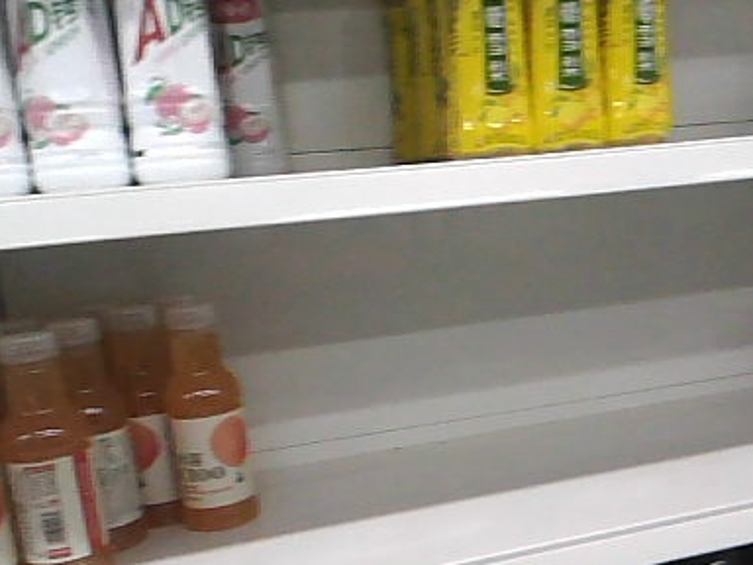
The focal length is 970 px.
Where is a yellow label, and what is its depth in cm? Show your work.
Pixel: (565, 71)
Opposite edges: (531, 68), (599, 64)
Span in the image = sqrt((599 - 531)**2 + (68 - 64)**2) = 68 px
True span ~ 5.6 cm
Depth = focal length * true span / span in the image = 970 * 5.6 / 68 = 79.9 cm
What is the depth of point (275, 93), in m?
0.92
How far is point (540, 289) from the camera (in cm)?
106.8
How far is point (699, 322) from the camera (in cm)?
114.2
